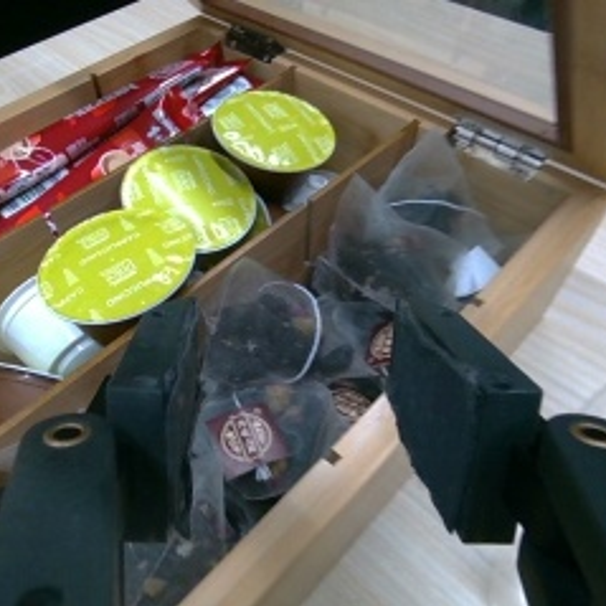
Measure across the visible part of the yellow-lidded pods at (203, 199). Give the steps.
Real size ≈ 5.2 cm
Endpoints: (138, 160), (249, 227)
Size in pixels = √((249 − 138)² + (227 − 160)²) = 130 px
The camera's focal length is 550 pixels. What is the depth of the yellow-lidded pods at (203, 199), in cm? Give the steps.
Distance = focal length × real size ÷ size in pixels = 550 × 5.2 ÷ 130 = 22.0 cm
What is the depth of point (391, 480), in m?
0.17
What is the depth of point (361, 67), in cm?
24.5
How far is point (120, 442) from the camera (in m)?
0.07
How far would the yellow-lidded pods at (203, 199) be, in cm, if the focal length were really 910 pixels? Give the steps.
Distance = focal length × real size ÷ size in pixels = 910 × 5.2 ÷ 130 = 36.4 cm
